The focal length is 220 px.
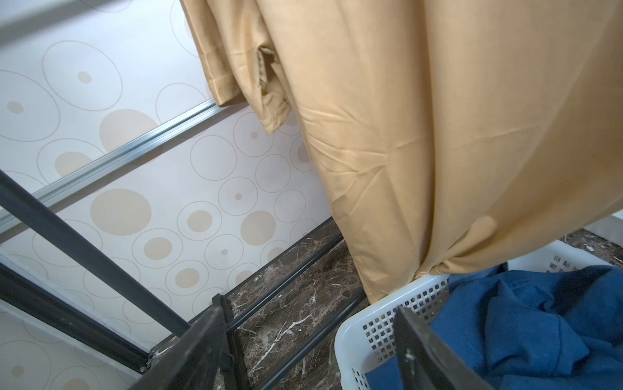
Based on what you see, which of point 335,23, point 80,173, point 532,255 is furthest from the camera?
point 80,173

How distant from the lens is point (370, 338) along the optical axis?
0.34m

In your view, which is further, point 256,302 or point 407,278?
point 256,302

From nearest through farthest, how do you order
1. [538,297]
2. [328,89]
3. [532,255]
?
1. [328,89]
2. [538,297]
3. [532,255]

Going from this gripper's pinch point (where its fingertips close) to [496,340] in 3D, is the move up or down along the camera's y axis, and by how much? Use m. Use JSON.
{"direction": "down", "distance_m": 0.089}

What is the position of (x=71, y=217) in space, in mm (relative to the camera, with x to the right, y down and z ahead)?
(-484, 43, 443)

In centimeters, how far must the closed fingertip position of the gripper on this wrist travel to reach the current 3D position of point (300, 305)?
45.3

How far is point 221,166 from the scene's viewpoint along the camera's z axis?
1.786ft

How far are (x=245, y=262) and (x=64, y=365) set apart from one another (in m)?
0.40

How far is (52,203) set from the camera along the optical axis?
40.9cm

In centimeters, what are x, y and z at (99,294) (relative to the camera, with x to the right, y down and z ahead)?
(-49.4, 22.0, 51.1)

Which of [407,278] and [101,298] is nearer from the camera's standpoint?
[407,278]

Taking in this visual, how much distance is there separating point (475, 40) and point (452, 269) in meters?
0.26

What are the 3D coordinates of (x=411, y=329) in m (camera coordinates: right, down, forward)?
(0.037, 0.046, 0.079)

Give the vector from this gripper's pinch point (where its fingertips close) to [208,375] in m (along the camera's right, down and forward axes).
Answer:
(-0.038, 0.013, -0.014)

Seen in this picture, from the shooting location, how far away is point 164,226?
52.9cm

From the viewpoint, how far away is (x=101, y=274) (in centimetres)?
27.9

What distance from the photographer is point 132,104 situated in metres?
0.43

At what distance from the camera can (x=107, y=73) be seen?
1.302 ft

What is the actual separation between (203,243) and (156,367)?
0.58m

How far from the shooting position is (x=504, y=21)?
0.441 ft

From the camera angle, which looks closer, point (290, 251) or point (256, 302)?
point (256, 302)

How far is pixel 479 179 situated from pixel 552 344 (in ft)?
0.50

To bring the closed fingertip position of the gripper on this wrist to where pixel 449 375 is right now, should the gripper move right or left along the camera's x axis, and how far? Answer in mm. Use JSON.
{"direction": "right", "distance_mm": 39}

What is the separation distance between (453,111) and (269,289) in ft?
1.80

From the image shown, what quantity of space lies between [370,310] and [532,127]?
0.28m

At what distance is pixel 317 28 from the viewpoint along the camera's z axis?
0.504 ft
